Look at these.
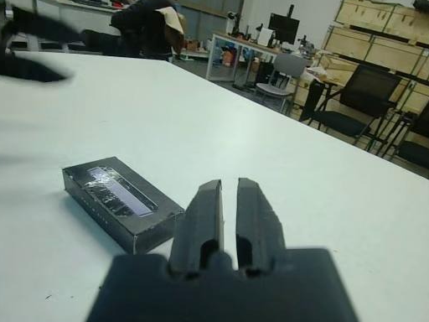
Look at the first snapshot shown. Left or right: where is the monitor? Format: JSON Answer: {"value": "right"}
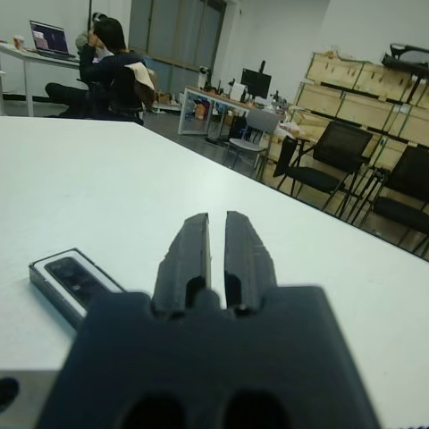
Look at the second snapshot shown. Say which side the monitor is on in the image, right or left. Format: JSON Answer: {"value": "left"}
